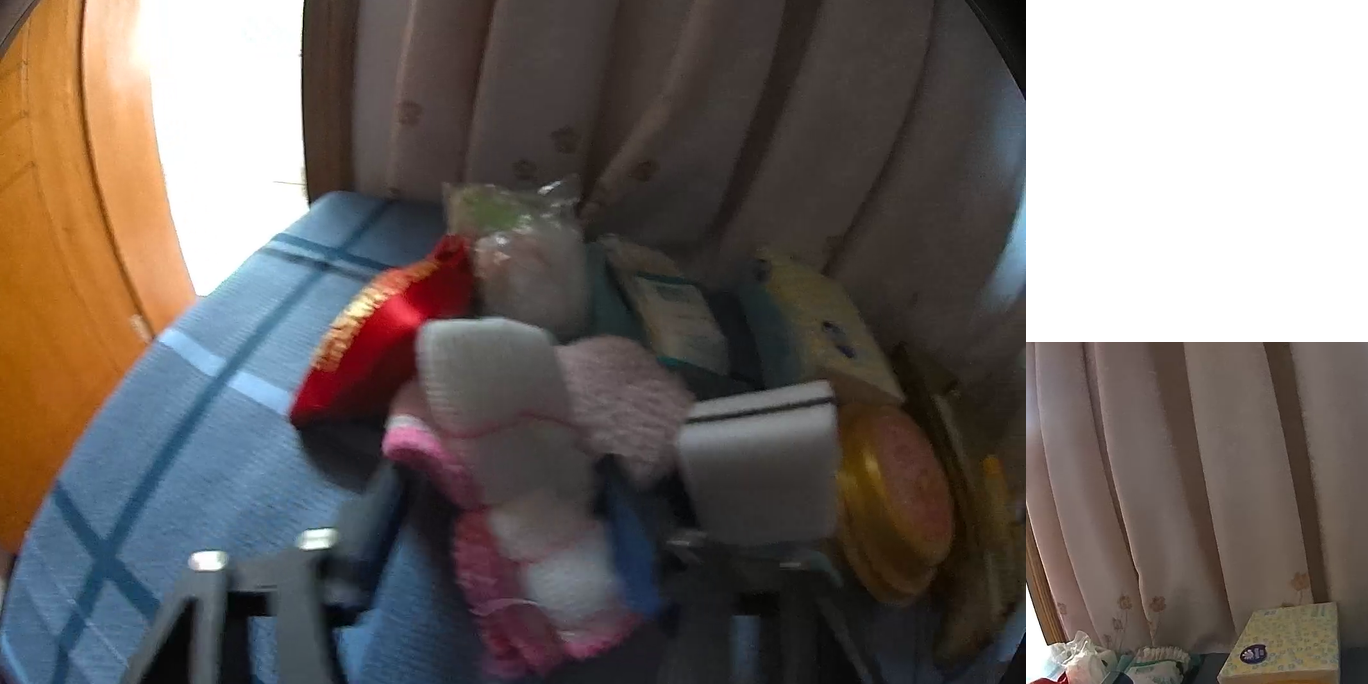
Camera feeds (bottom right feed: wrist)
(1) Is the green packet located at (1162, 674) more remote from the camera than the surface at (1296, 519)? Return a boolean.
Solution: false
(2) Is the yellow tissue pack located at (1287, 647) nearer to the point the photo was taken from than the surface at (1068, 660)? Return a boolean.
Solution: true
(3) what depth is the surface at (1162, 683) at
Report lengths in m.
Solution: 0.265 m
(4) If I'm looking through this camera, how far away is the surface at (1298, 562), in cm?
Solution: 32.6 cm
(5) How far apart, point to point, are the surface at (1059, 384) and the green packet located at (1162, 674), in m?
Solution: 0.348 m
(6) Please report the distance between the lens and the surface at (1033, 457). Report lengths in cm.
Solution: 38.7 cm
